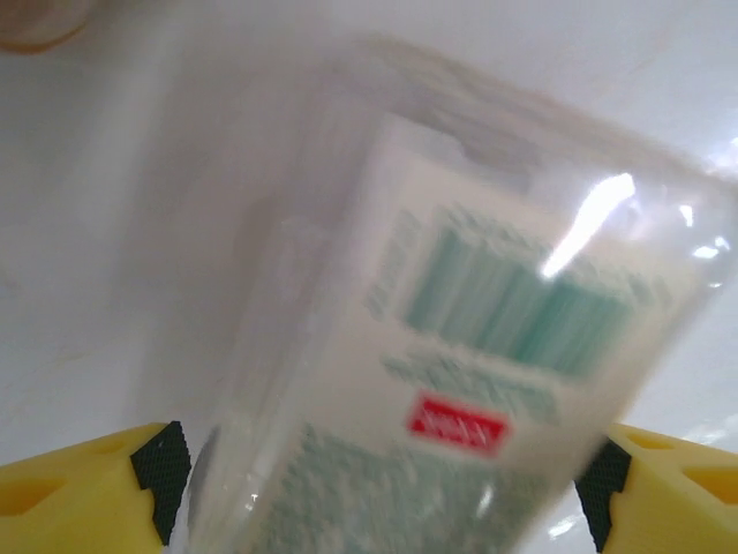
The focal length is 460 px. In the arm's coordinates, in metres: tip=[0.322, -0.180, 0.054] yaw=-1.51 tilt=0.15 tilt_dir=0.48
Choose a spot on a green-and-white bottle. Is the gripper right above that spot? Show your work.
Green-and-white bottle: at (461, 381)
Going straight down, the gripper lands at: (377, 445)
Gap right in the image ≈ 0.014 m
Gap up in the image ≈ 0.024 m
Image right, in the arm's axes = (cos(yaw), sin(yaw)) = (cos(-1.51), sin(-1.51)) = (0.061, -0.998)
Image up, in the arm's axes = (-sin(yaw), cos(yaw)) = (0.998, 0.061)
Move = gap right · image right + gap up · image up = 0.014 · (0.061, -0.998) + 0.024 · (0.998, 0.061) = (0.025, -0.013) m
Target = tip + move = (0.322, -0.180) + (0.025, -0.013) = (0.347, -0.193) m
Distance to move = √(0.025² + (-0.013)²) = 0.028 m
Lined up (within 0.02 m)? 0.028 ≥ 0.02, so no
